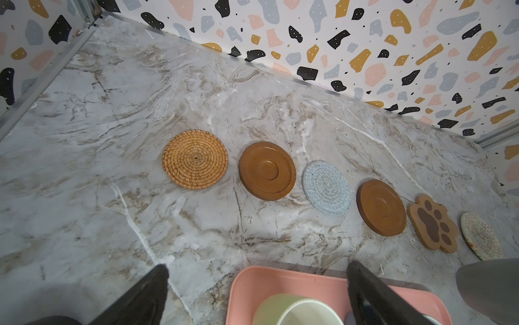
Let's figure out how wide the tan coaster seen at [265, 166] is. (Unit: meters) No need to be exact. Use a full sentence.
For the tan coaster seen at [265, 166], the width is 0.11m.

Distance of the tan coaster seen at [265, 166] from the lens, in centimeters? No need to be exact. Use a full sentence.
Looking through the camera, the tan coaster seen at [265, 166] is about 34cm away.

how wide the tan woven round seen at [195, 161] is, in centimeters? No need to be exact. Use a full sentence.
The estimated width of the tan woven round seen at [195, 161] is 10cm.

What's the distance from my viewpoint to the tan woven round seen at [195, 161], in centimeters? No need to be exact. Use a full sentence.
Relative to the camera, the tan woven round seen at [195, 161] sits at a depth of 31cm.

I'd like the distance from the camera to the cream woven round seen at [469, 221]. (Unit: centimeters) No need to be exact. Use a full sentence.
The range from the camera to the cream woven round seen at [469, 221] is 42cm.

